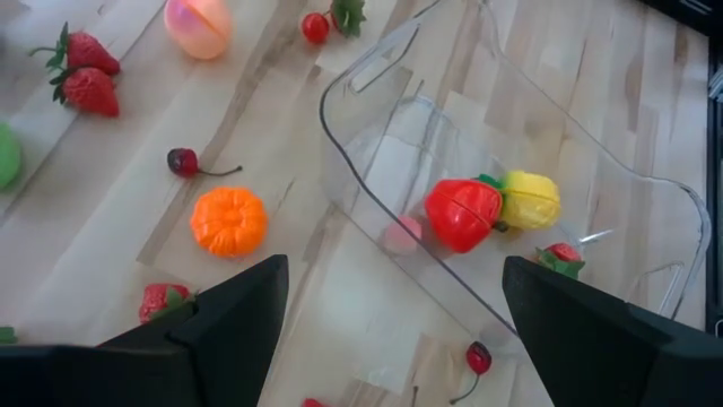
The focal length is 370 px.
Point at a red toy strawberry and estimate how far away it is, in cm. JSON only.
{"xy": [558, 258], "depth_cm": 31.0}
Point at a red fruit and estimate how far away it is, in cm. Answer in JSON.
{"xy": [314, 24], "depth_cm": 33.9}
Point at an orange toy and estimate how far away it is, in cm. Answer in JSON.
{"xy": [229, 221], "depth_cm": 25.1}
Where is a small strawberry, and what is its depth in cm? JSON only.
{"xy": [79, 45], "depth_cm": 27.2}
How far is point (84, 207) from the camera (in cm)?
26.5
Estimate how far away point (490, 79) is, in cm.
39.1
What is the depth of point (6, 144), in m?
0.240
